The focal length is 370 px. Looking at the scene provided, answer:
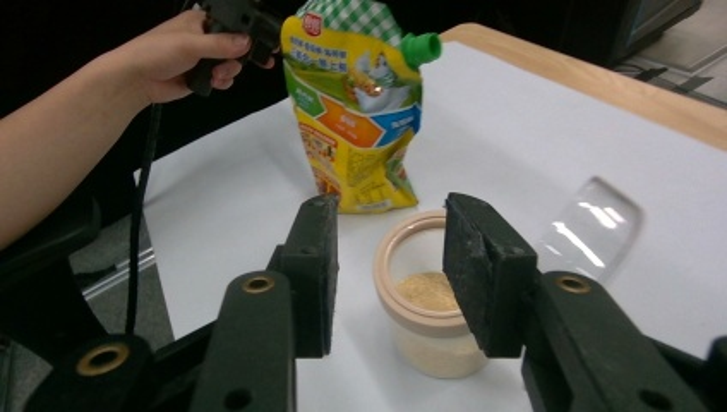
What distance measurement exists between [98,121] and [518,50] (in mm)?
556

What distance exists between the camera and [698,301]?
26.0cm

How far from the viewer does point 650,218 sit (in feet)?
1.015

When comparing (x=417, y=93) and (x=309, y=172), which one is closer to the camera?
(x=417, y=93)

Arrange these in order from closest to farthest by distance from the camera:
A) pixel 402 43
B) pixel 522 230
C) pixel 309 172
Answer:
1. pixel 402 43
2. pixel 522 230
3. pixel 309 172

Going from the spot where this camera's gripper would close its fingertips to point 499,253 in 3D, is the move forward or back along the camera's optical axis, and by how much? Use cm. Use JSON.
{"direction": "back", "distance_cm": 3.7}

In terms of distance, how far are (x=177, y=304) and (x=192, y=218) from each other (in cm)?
10.9

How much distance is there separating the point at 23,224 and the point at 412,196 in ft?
1.206

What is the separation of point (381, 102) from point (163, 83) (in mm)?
241

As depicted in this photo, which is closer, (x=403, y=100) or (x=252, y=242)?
(x=403, y=100)

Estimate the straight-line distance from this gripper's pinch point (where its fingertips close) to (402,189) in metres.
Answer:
0.237

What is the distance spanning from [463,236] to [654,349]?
0.045 m

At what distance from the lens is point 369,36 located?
24.2cm

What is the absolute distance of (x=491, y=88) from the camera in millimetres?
478

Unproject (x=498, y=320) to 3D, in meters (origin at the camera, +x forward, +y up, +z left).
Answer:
(0.079, -0.024, -0.029)

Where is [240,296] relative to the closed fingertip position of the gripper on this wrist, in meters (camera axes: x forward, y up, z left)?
(-0.046, -0.010, 0.031)

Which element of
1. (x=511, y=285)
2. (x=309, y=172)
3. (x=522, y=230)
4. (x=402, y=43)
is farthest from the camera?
(x=309, y=172)

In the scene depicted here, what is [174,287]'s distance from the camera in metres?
0.361

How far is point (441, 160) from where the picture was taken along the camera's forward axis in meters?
0.406

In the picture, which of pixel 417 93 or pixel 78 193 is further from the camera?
pixel 78 193

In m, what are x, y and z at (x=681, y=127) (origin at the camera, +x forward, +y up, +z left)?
(0.397, 0.083, -0.342)

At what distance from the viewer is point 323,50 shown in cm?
26.3

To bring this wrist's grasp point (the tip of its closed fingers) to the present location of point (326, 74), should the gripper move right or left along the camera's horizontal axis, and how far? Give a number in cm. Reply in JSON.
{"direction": "left", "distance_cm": 3.6}

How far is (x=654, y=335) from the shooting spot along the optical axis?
0.822ft

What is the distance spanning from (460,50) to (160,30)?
1.321 ft

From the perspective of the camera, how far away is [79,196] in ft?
1.312

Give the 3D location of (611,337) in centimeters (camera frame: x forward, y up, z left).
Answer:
(5.7, -2.0, -3.8)
